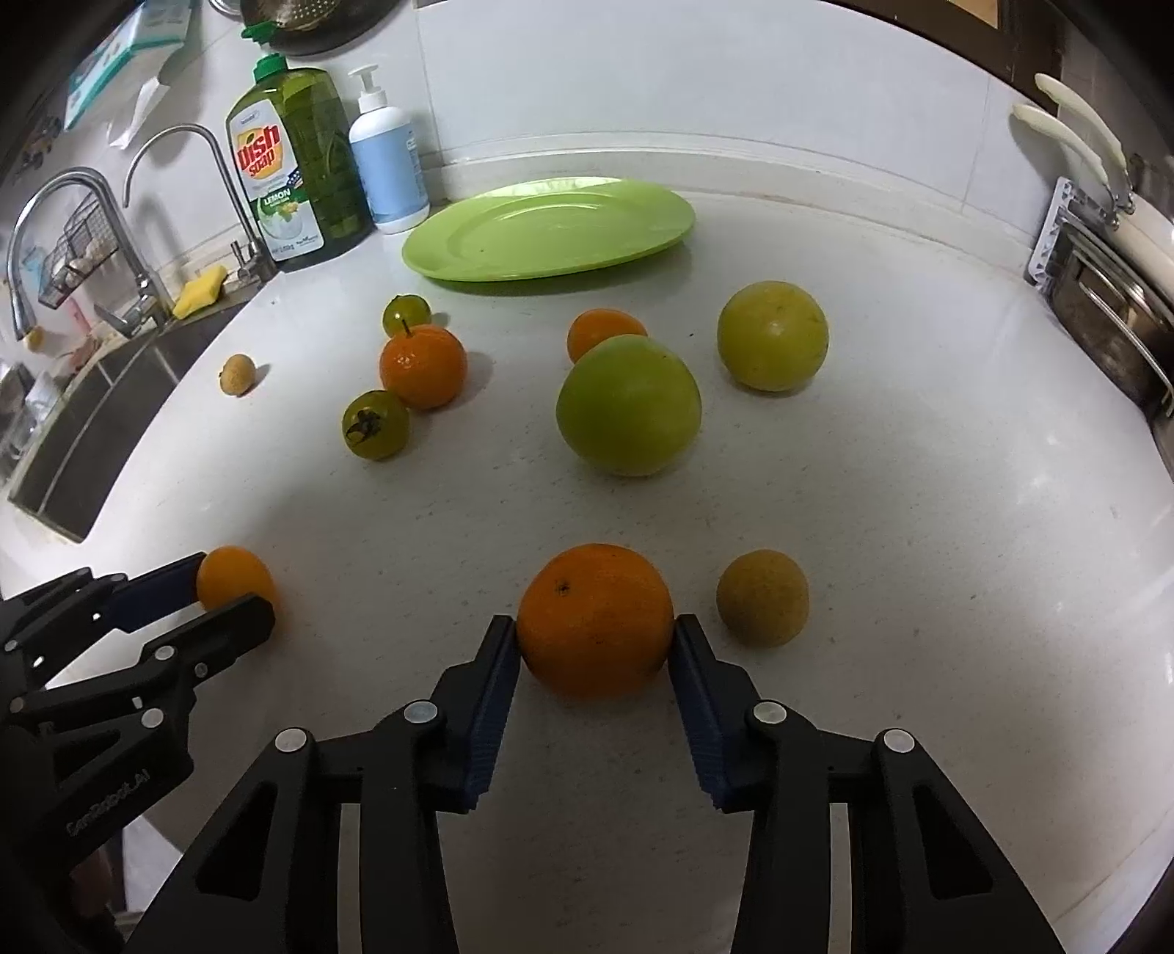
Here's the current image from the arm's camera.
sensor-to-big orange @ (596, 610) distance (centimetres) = 10
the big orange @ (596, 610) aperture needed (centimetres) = 4
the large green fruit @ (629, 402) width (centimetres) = 5
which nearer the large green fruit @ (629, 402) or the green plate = large green fruit
